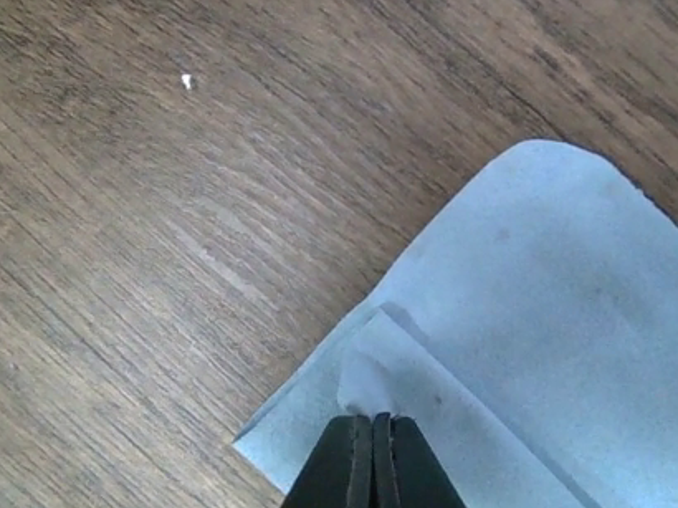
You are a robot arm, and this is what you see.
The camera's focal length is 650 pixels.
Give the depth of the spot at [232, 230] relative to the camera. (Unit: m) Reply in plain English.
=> It's 0.103 m away.
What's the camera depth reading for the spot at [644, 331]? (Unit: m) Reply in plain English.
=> 0.094 m or so.
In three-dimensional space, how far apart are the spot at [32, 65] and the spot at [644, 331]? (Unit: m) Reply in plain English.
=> They're about 0.103 m apart.
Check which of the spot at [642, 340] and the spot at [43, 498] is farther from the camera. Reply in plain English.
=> The spot at [43, 498] is the farther one.
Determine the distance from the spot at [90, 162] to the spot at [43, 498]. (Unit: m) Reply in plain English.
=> Estimated: 0.062 m.
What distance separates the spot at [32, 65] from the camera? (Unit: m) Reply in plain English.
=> Maybe 0.103 m.
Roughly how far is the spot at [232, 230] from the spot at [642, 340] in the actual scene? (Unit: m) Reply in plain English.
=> Straight line: 0.064 m.
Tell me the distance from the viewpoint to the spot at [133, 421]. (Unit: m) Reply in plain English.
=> I'd estimate 0.113 m.
